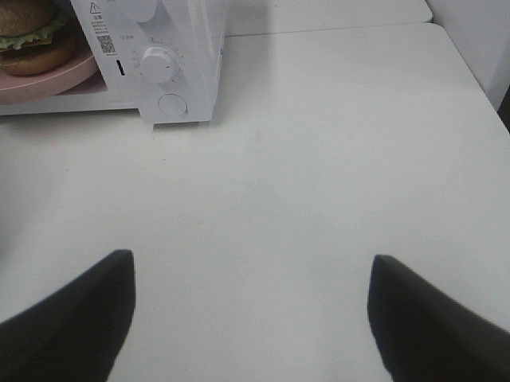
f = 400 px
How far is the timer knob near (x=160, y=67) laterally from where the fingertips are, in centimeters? 9.6 centimeters left.
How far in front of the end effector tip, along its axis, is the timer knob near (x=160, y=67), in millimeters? Estimated 352 millimeters.
